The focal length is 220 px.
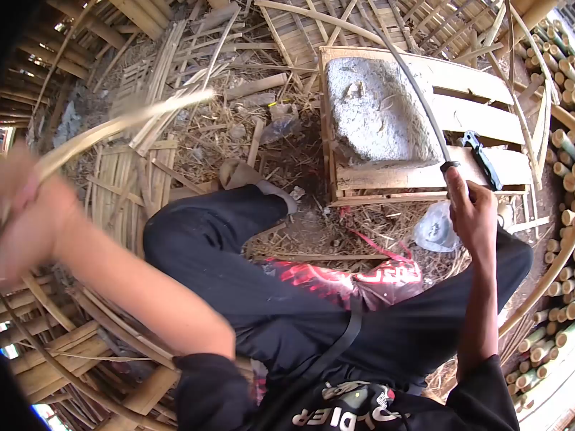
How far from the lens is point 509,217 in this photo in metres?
0.56

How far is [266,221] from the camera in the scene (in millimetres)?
536

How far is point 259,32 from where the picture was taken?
0.73 metres

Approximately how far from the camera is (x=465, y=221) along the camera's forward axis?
221 millimetres

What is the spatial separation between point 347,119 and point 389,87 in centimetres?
10.0

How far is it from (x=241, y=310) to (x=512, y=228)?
3.751 feet

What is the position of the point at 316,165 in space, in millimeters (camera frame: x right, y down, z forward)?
(97, -168, 725)

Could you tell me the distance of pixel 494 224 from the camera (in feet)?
0.66

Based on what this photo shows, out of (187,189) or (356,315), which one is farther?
(187,189)

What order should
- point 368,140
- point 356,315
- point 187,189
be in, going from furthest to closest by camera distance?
point 187,189 > point 356,315 > point 368,140

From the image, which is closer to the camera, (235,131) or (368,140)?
(368,140)

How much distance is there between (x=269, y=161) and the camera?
0.76m

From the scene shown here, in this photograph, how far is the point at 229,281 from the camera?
0.30 m

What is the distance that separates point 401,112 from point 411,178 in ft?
0.46

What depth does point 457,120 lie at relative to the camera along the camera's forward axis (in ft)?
1.16

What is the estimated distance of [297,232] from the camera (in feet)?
2.46

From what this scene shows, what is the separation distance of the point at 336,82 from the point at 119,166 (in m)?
0.91

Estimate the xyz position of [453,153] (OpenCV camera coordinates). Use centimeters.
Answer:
(35.2, -13.5, 36.2)

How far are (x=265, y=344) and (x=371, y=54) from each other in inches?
24.92

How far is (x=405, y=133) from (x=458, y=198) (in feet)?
0.42

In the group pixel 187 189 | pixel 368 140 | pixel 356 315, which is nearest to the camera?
pixel 368 140

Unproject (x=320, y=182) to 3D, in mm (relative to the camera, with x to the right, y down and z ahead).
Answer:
(108, -111, 728)

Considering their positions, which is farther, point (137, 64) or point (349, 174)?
point (137, 64)
